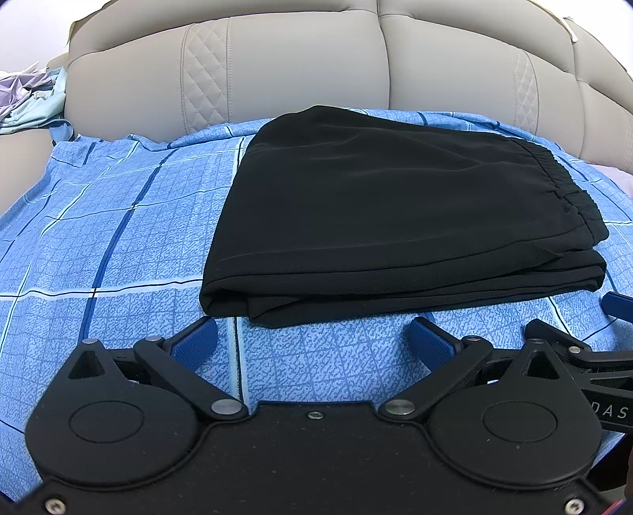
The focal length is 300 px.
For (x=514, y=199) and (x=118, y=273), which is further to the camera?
(x=514, y=199)

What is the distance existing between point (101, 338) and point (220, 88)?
0.436 meters

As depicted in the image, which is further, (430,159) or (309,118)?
(309,118)

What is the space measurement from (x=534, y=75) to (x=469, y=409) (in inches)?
30.47

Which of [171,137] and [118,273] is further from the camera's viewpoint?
[171,137]

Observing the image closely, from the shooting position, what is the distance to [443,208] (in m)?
0.175

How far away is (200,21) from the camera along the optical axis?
0.391 m

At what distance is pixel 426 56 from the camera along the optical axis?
453 mm

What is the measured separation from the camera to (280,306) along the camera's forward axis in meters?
0.138

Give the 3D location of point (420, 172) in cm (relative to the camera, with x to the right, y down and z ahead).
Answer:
(7.4, -5.8, 20.1)

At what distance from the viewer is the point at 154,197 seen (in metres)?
0.234

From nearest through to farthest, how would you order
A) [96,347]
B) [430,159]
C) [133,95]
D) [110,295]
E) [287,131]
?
[96,347] → [110,295] → [430,159] → [287,131] → [133,95]

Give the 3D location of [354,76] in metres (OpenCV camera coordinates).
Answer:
(0.063, -0.311, 0.455)

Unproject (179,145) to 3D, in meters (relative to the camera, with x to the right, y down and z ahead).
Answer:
(-0.213, -0.164, 0.397)

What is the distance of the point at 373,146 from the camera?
236 mm

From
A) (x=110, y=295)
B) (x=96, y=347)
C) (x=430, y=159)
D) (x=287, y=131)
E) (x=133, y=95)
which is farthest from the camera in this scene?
(x=133, y=95)

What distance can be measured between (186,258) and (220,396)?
120 mm

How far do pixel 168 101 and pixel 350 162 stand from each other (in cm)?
38.8

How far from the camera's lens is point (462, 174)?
7.94 inches

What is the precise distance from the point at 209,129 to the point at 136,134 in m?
0.155

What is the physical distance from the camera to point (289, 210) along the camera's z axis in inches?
6.82

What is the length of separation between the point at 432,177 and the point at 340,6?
47.8cm

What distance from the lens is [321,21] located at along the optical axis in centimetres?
41.8
